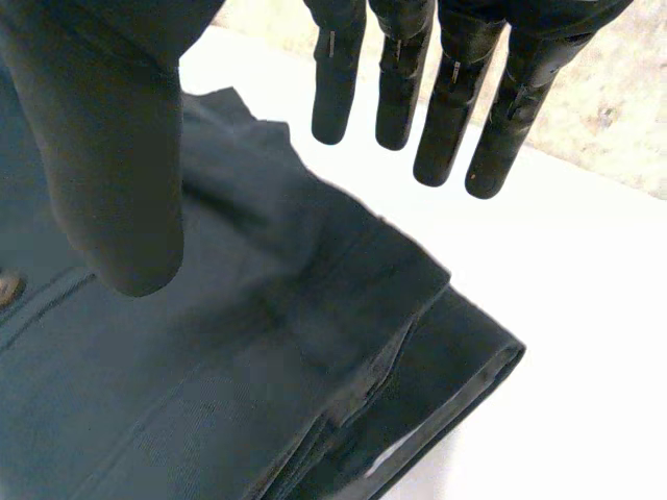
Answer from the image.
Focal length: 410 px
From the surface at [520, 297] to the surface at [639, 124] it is 0.359 m.
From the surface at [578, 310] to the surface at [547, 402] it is 0.103 m.
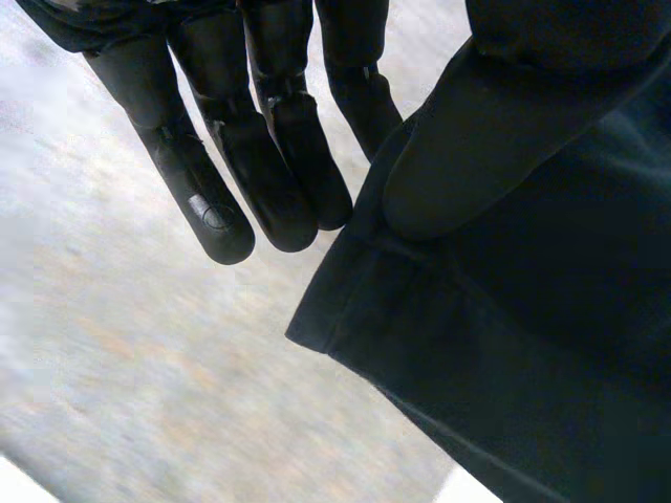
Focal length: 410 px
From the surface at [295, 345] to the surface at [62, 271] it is 0.406 m.
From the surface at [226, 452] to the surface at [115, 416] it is 0.186 m.
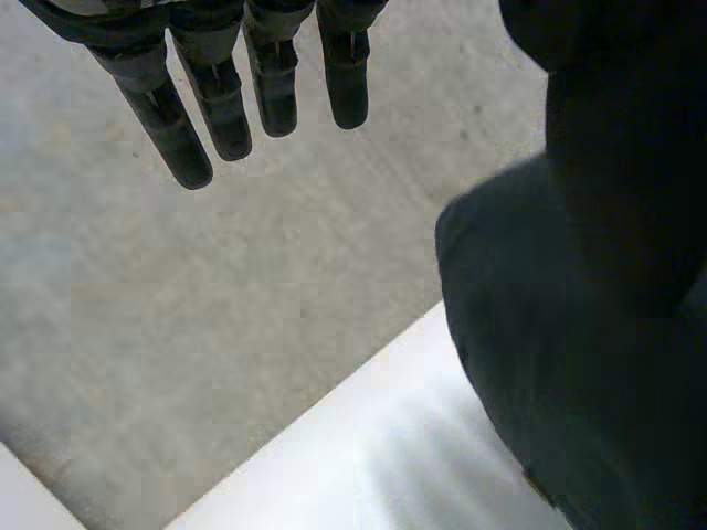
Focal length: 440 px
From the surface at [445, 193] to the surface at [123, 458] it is 0.523 m.
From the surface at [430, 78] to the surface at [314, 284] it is 0.305 m.
